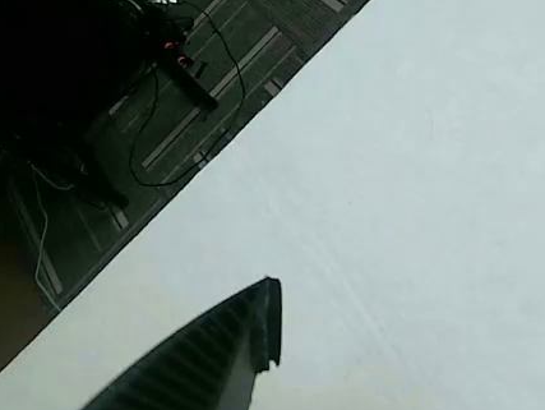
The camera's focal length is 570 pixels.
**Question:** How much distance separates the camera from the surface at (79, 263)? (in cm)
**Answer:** Roughly 154.8 centimetres.

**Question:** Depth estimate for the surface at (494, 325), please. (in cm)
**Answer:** Roughly 25.4 centimetres.

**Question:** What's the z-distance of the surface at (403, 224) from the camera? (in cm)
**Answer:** It's 29.4 centimetres away.

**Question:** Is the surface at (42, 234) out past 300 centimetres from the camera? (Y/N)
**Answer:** N.

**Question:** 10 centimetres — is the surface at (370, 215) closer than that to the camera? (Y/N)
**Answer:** N.

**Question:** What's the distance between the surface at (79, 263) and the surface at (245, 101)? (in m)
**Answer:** Best guess: 0.609 metres.

